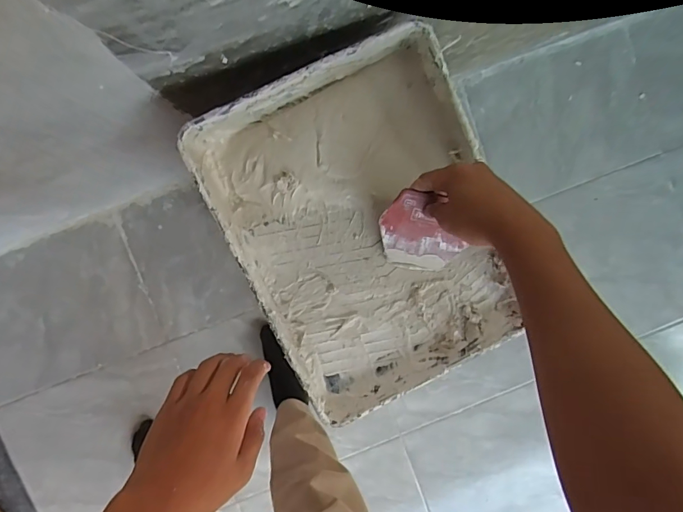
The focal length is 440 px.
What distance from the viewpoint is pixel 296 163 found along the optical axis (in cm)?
48.6

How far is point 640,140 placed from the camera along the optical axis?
987mm

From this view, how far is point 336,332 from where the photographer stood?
1.651 ft

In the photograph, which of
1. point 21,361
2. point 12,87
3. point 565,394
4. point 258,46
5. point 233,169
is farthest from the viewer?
point 21,361

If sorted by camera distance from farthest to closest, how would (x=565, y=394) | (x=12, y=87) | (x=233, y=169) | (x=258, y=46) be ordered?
1. (x=233, y=169)
2. (x=258, y=46)
3. (x=12, y=87)
4. (x=565, y=394)

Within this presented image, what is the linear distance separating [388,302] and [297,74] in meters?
0.262

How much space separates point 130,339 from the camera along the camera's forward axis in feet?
3.065

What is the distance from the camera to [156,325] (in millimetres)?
942

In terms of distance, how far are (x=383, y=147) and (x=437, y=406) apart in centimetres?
71.6

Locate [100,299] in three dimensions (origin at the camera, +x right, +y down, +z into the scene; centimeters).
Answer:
(-50.5, 9.1, 92.6)

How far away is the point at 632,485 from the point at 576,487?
0.033 m

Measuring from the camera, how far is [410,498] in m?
1.024

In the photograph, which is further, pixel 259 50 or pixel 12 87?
pixel 259 50

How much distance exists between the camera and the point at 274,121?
0.486 m

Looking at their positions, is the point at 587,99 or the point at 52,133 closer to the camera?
the point at 52,133

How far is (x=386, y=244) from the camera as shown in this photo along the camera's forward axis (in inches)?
19.17

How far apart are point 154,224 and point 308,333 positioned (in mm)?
576

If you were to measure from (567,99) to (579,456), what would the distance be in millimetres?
907

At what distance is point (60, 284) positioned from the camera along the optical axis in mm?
909

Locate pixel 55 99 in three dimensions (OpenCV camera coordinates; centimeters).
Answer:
(-23.7, -13.0, 36.7)

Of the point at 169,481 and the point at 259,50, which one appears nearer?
the point at 169,481

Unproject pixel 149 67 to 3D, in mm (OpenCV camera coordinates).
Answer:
(-163, -160, 374)

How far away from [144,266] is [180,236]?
97mm
